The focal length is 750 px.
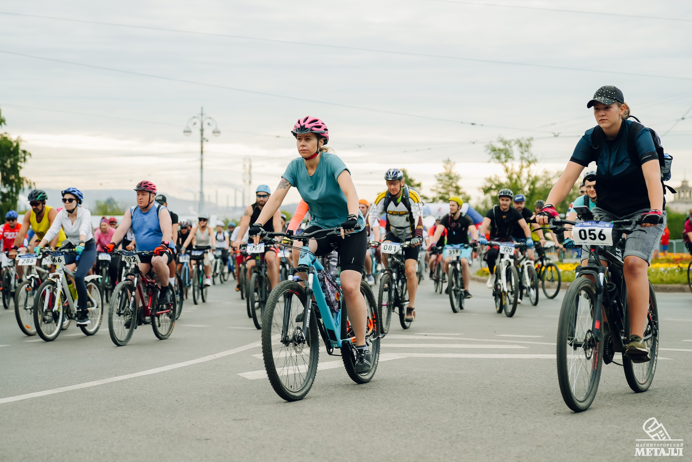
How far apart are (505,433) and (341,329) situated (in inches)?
74.7

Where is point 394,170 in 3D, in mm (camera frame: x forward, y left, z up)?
(10000, -648, 797)

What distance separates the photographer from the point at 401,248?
1048cm

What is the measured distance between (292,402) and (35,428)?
64.3 inches

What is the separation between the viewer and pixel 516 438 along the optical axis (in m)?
4.09

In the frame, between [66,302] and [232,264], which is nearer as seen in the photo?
[66,302]

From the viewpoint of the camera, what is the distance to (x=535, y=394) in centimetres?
532

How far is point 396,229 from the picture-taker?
34.7ft

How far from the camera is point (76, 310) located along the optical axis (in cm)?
995

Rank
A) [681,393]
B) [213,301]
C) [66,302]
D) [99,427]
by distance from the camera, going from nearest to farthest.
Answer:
[99,427], [681,393], [66,302], [213,301]

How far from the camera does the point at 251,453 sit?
152 inches

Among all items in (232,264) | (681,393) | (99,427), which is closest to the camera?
(99,427)

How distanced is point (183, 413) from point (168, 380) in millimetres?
1416

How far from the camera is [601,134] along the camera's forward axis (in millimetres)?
5242

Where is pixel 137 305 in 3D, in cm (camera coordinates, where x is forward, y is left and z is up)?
(905, 251, -90)

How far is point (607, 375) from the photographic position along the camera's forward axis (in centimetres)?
607

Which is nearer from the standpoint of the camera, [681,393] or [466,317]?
[681,393]

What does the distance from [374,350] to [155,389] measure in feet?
5.86

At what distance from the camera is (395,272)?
10.5 m

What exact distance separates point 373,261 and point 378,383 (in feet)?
56.7

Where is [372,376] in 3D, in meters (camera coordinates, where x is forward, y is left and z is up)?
(6.05, -0.21, -1.17)

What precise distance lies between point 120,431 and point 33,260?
6453 millimetres
